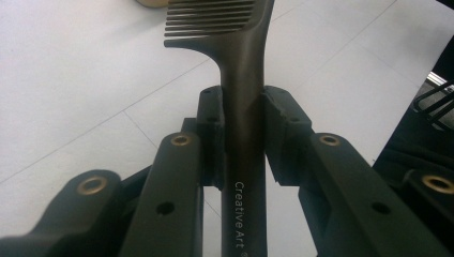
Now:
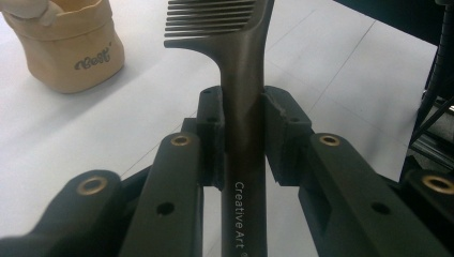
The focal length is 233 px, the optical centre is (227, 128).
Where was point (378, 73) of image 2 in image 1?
[404, 31]
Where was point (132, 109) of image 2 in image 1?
hidden
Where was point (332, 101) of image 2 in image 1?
[360, 46]
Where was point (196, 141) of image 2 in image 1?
on the gripper
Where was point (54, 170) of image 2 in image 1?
[145, 57]
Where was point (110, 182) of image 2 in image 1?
on the gripper
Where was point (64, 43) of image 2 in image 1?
out of view
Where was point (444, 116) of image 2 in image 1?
out of view
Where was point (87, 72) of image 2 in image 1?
out of view
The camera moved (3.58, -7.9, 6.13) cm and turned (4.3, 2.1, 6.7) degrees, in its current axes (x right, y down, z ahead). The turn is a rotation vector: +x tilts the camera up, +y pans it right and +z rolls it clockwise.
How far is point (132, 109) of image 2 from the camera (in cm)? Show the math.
Match in image 1: hidden, so can't triangulate
Depth ≈ 22.8 cm
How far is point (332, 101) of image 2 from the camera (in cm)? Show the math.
Match in image 1: (360, 46)
Lens distortion: small
Corrected for the turn = (360, 46) rotated by (-4.3, -2.1, -6.7) degrees = (337, 53)
Disparity in y = 53 − 101 = -48 px
Pixels from centre = 53 − 128 = -75 px
Depth = (focal length × move down − pixels from centre × move ahead) ÷ disparity = (233 × (-7.9) − (-75) × 6.13) ÷ (-48) = (-1840.7 − (-459.75)) ÷ (-48) = -1380.95 ÷ (-48) = 28.8 cm
